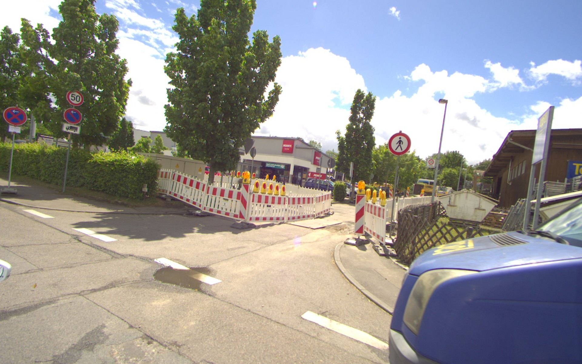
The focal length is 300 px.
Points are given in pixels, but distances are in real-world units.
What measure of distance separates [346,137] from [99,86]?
18283 mm

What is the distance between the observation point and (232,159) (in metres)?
12.6

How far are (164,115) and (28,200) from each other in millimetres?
5103

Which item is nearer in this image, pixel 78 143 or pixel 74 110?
pixel 74 110

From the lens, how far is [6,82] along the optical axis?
17764 mm

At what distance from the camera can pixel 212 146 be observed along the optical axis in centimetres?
1193

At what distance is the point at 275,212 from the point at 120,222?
7.43 meters

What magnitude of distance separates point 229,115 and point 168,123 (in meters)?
2.33

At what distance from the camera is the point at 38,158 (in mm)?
14517

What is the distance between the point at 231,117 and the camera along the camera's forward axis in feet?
39.1

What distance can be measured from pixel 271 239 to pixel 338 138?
66.9ft

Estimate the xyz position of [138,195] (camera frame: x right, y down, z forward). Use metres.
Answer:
(-5.53, 0.20, 10.79)

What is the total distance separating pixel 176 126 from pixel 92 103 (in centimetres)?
618

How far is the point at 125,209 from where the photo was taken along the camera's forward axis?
9.96m

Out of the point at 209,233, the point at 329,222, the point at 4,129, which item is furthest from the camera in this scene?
the point at 4,129

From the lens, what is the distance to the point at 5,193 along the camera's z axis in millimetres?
9916

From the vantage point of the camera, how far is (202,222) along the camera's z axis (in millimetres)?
9235

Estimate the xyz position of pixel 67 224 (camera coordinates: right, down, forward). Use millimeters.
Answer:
(-5460, 796, 7250)

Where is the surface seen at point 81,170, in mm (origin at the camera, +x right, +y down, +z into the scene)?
(-8828, -817, 12515)

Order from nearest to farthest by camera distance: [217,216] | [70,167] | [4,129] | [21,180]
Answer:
[217,216], [70,167], [21,180], [4,129]

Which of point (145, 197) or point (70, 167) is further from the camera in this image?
point (70, 167)

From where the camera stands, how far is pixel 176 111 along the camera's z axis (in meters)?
12.3

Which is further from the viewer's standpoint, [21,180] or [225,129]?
[21,180]
